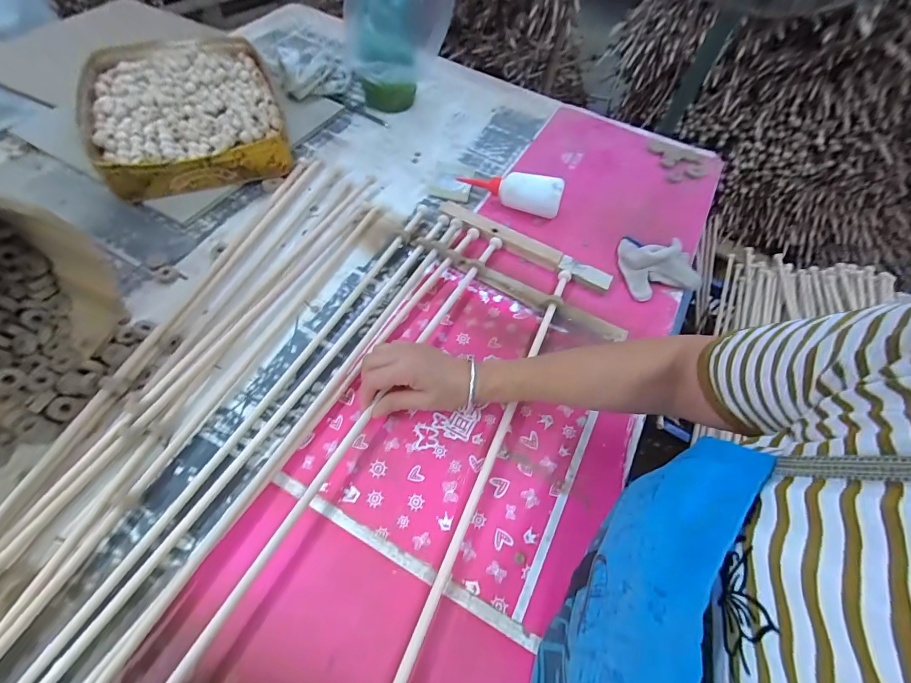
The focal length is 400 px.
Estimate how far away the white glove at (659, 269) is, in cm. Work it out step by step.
Opposite edges: (621, 274), (699, 274)
Real span ≈ 12.2 cm
Span in pixels = 699 - 621 = 78 px
Distance = focal length × real span / span in pixels = 400 × 12.2 / 78 = 62.6 cm
